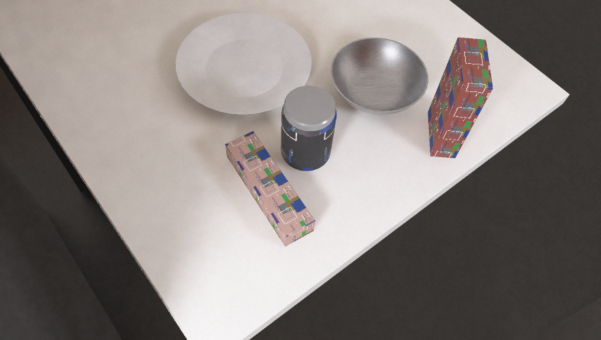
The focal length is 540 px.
the box at (x=459, y=97) z distance from camera (cm): 74
the spot at pixel (x=418, y=78) range from camera (cm): 92
the spot at pixel (x=317, y=151) distance to camera (cm): 80
distance the jar at (x=307, y=127) to the bowl at (x=379, y=76) (cm): 27
the spot at pixel (x=531, y=285) z-depth (cm): 173
sensor-to-jar at (x=307, y=127) distance (cm): 75
range to the bowl at (x=379, y=76) (cm): 95
